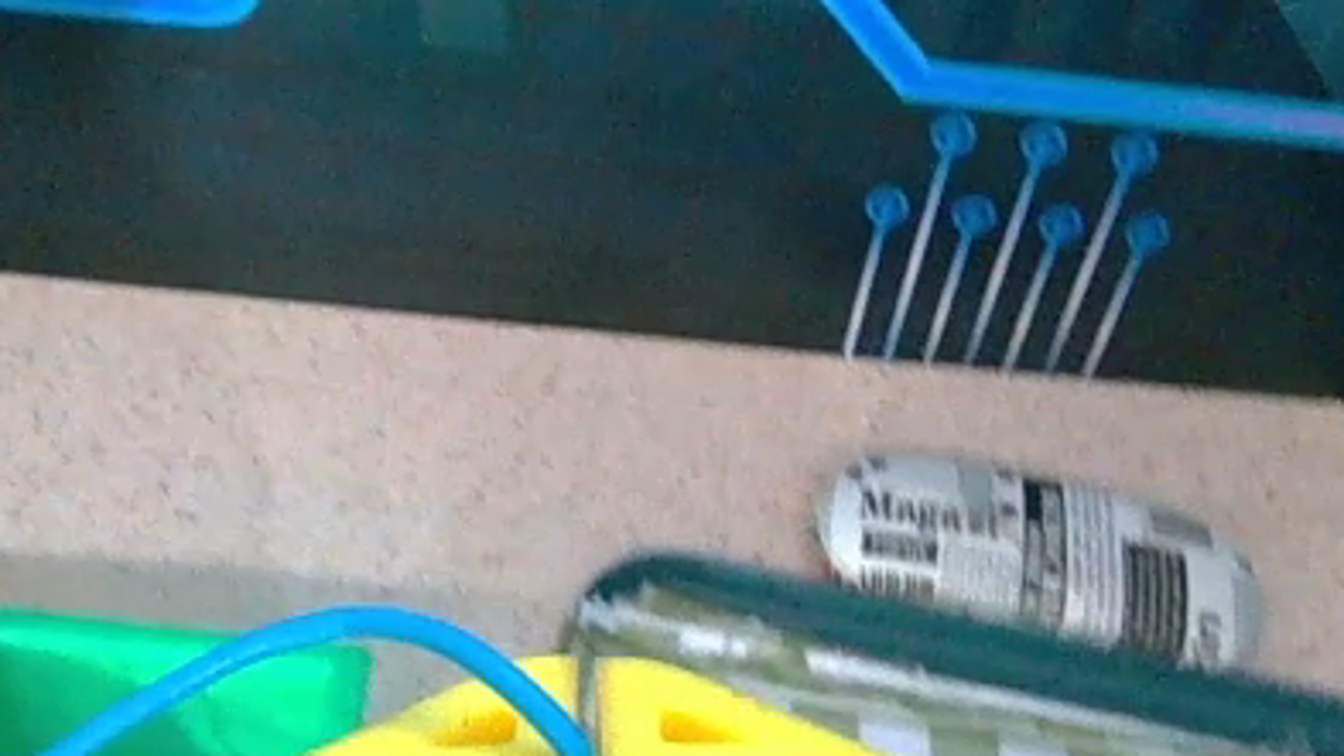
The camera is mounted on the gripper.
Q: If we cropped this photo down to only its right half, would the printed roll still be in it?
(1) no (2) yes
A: (2) yes
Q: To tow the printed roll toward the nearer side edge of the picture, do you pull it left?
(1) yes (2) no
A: (2) no
